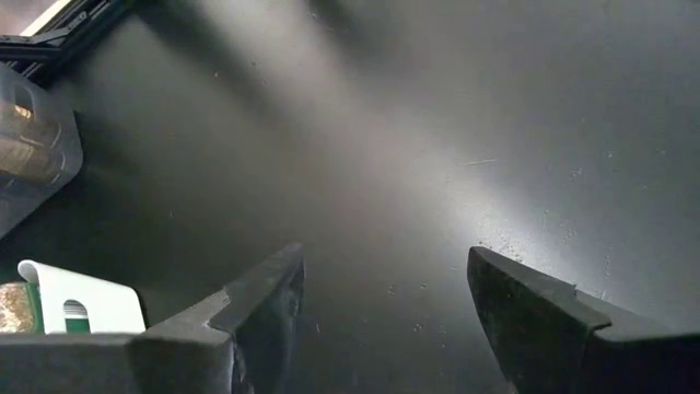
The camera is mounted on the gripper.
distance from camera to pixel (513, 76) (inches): 10.4
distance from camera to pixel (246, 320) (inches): 2.5
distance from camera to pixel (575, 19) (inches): 10.3
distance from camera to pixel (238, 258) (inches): 11.4
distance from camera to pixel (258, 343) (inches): 2.7
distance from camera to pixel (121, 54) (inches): 18.4
